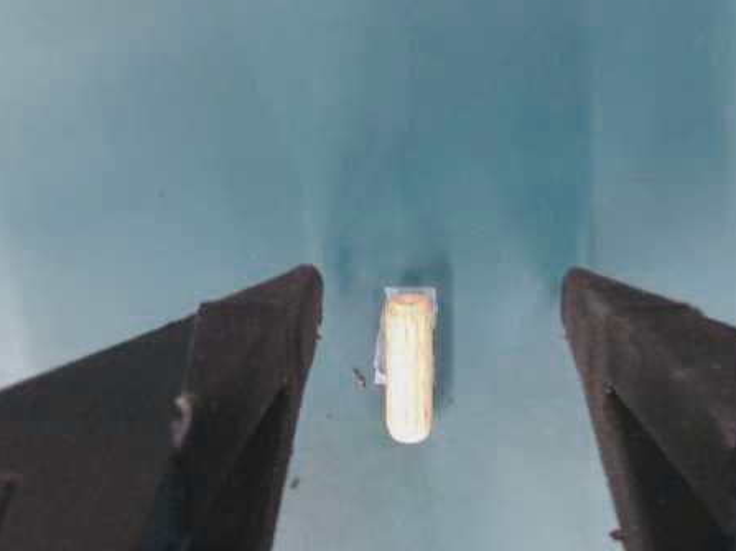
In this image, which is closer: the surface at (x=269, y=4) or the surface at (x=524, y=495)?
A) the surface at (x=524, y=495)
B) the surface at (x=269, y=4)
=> B
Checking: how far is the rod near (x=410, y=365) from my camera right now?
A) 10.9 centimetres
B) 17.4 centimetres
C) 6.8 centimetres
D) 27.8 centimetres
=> B
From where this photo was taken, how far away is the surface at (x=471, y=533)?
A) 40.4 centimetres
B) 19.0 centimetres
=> B
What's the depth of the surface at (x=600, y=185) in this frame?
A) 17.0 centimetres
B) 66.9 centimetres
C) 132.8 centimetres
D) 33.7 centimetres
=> A
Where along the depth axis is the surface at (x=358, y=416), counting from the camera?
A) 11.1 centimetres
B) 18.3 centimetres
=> B
